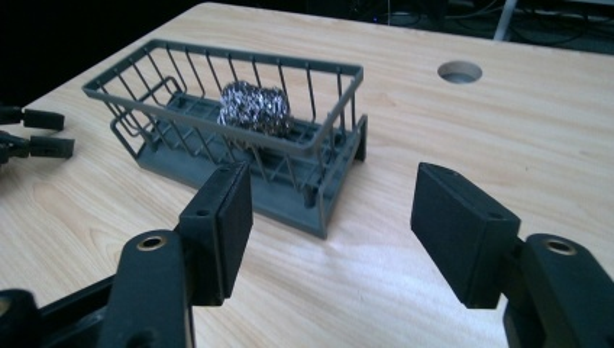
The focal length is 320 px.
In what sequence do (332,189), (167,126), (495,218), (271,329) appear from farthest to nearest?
(167,126) → (332,189) → (271,329) → (495,218)

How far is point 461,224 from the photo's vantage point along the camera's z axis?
7.9cm

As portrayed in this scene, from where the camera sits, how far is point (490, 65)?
1.237 ft

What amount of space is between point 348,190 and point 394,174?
0.05 metres

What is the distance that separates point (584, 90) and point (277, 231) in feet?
1.14

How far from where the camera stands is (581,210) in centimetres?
24.1

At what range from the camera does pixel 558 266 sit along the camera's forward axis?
0.06 meters

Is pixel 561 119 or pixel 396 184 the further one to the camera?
pixel 561 119

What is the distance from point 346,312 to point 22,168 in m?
0.42

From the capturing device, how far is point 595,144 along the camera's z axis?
0.28 metres

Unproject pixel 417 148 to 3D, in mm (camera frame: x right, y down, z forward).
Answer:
(108, -24, 307)

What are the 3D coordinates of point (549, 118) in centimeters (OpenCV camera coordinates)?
(24.0, -5.5, 30.8)

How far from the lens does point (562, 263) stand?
0.200 ft

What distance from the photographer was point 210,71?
465 mm

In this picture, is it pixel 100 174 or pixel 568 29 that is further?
pixel 568 29

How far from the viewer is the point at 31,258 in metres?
0.29

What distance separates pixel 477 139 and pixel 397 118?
81 millimetres
